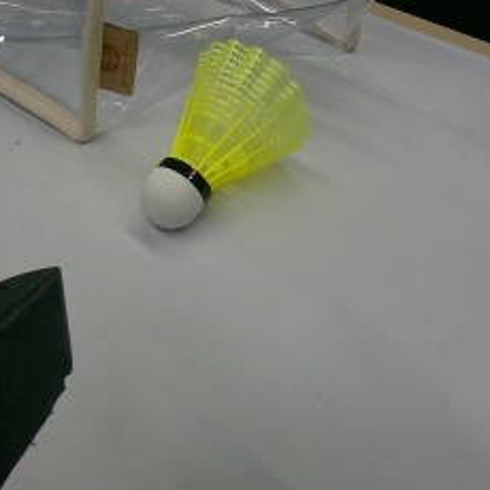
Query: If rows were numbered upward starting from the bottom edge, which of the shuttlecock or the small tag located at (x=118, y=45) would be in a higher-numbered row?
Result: The small tag.
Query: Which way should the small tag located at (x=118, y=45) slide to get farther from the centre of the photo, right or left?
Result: Left.
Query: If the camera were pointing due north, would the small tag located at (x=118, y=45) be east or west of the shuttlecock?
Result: West.
